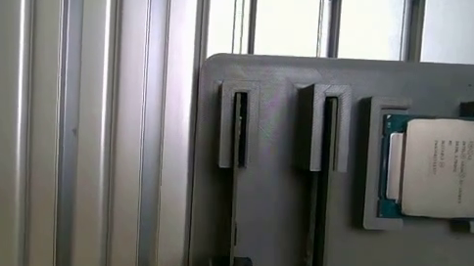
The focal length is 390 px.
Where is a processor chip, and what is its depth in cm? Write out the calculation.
Pixel: (442, 161)
Endpoints: (439, 217), (444, 118)
Size in the image = sqrt((444 - 439)^2 + (217 - 118)^2) = 99 px
Actual size ≈ 4.2 cm
Distance = focal length * actual size / size in the image = 390 * 4.2 / 99 = 16.5 cm
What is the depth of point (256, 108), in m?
0.156
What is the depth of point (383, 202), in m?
0.167
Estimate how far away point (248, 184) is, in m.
0.177
